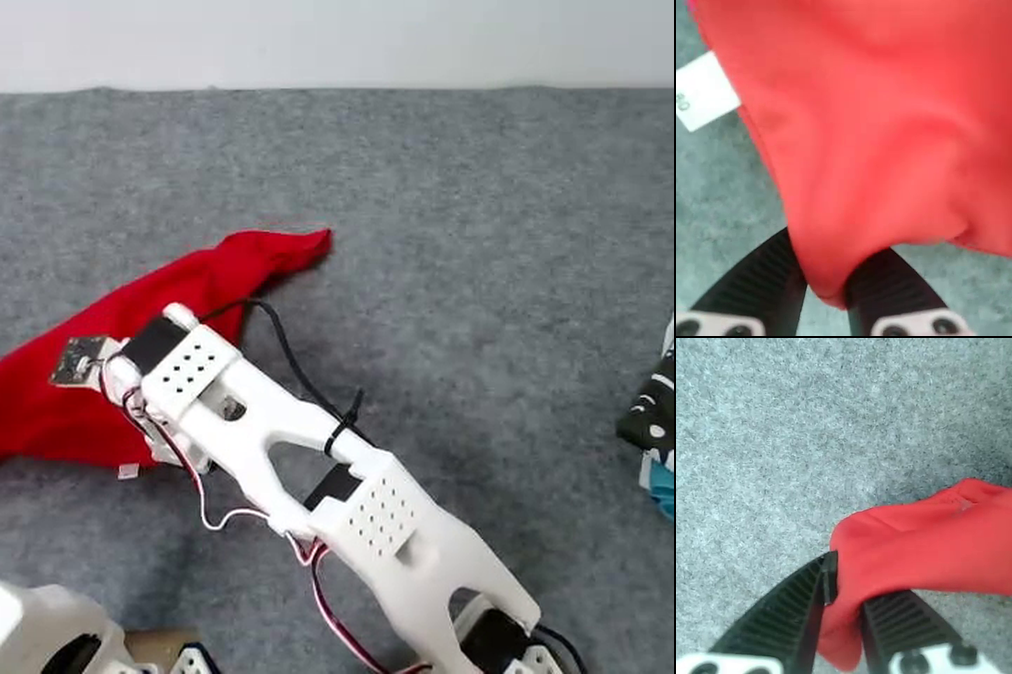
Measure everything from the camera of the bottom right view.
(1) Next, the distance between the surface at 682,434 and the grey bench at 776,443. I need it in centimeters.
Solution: 5.8cm
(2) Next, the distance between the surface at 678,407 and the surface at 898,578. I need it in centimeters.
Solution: 17.0cm
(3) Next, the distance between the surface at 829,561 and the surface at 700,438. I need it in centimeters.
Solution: 12.6cm
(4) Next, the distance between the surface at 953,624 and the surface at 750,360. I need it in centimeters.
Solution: 20.4cm
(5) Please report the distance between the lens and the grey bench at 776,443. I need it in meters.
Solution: 0.194m
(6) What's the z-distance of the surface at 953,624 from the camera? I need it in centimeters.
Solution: 20.0cm
